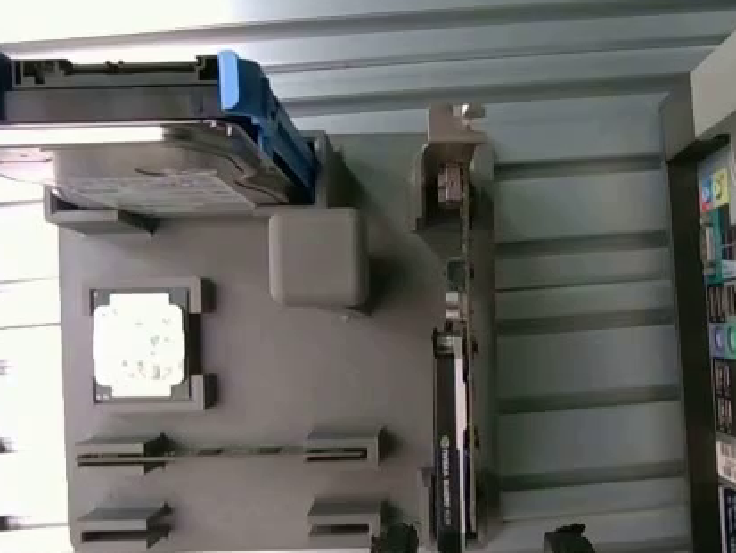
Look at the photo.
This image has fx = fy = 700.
| distance from camera to the card at (449, 439) | 27.2 centimeters |
| estimated 3D distance, the card at (449, 439) to the spot at pixel (259, 165) | 12.6 centimeters |
| measured depth of the spot at pixel (480, 486) | 28.9 centimeters |
